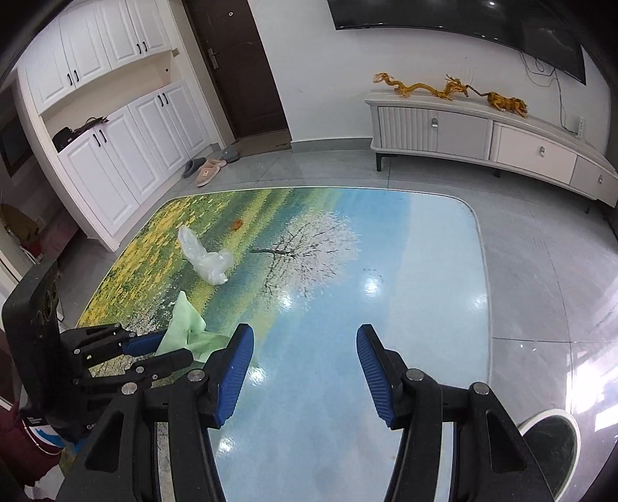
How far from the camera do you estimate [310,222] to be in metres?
0.281

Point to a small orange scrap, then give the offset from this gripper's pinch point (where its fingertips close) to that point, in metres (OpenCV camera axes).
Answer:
(236, 223), offset (-0.095, -0.099, 0.186)

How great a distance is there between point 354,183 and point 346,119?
507mm

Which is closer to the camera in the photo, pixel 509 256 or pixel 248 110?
pixel 509 256

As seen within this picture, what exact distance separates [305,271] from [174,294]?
0.168 meters

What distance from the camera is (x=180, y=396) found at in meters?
0.064

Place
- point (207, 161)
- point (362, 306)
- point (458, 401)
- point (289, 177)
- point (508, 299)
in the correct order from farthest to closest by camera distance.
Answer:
point (207, 161) → point (289, 177) → point (508, 299) → point (362, 306) → point (458, 401)

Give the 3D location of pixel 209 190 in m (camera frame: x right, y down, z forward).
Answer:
(-0.683, -0.557, 1.538)

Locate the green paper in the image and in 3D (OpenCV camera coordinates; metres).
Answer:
[185,316], at (-0.109, 0.043, 0.194)

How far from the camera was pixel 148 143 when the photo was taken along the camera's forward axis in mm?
1485

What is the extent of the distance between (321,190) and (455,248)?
0.634 ft

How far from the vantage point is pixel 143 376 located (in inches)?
5.29

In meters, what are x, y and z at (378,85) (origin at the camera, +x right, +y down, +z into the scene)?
(0.411, -1.031, 0.997)

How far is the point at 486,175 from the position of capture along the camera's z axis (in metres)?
0.986

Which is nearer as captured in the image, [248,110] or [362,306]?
[362,306]

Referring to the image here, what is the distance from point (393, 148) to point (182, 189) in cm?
164.2

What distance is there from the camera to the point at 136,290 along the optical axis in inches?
11.44

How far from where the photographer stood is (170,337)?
0.585ft

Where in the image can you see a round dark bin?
(552, 436)

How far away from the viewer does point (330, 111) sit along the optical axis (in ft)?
4.083

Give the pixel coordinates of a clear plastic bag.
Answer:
[204,258]
